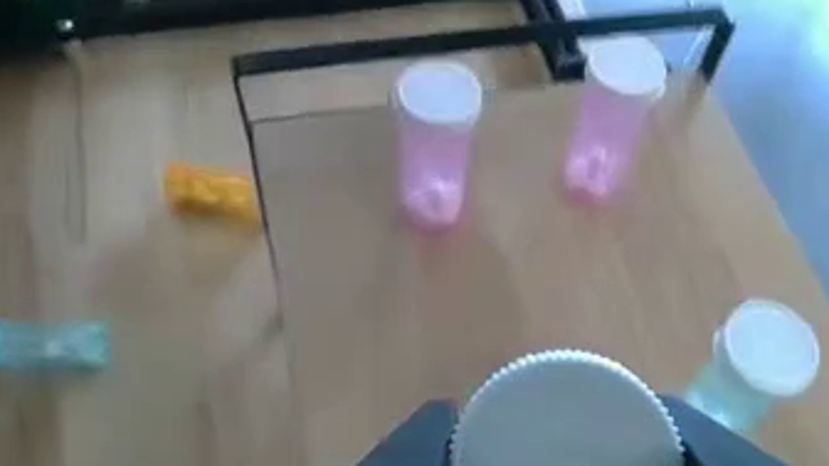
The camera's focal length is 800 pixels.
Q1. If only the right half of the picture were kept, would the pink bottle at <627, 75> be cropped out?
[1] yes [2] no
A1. [2]

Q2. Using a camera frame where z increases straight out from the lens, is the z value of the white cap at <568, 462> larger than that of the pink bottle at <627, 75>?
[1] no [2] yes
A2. [1]

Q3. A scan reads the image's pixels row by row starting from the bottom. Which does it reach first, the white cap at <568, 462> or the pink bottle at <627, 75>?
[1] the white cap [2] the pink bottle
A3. [1]

